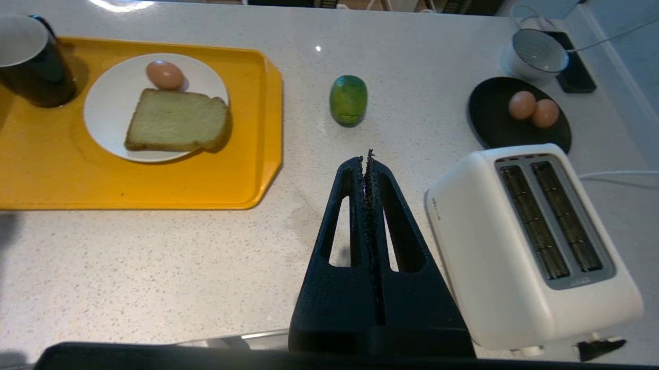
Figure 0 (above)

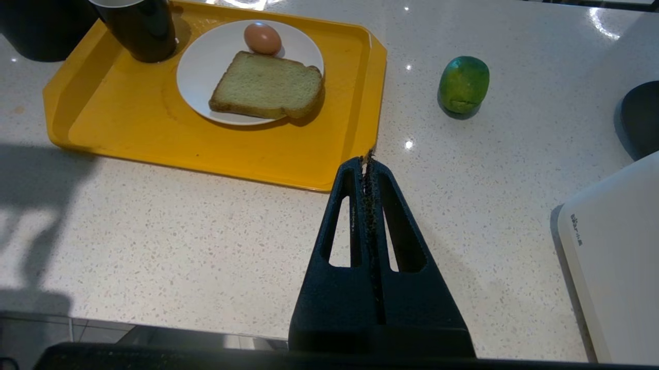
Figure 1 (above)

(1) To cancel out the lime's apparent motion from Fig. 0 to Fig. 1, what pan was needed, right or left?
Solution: Right.
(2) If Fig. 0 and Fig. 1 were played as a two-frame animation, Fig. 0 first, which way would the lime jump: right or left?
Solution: Right.
